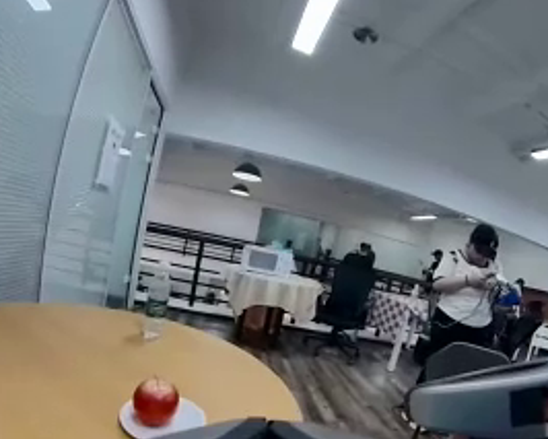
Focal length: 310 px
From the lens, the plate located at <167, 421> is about 43.7 centimetres away.
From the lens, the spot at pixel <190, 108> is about 348.6 centimetres away.
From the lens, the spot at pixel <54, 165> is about 131.9 centimetres away.
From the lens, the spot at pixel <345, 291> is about 328.6 centimetres away.
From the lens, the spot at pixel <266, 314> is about 313.8 centimetres away.
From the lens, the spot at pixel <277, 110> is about 366.6 centimetres away.
